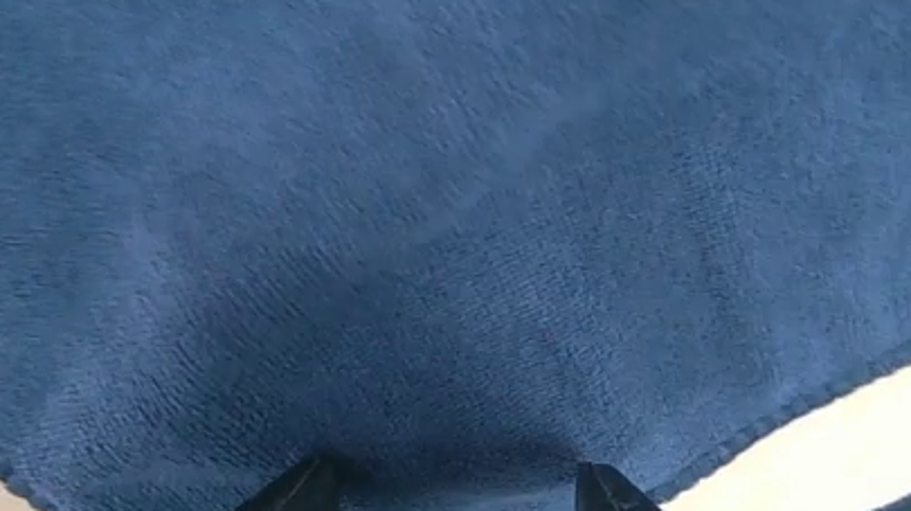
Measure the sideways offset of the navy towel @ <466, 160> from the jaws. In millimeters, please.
My estimate is 3 millimetres to the right.

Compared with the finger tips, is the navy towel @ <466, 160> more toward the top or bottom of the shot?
The navy towel @ <466, 160> is nearer the top of the shot than the finger tips.

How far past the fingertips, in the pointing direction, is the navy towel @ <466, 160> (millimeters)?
16 millimetres ahead.

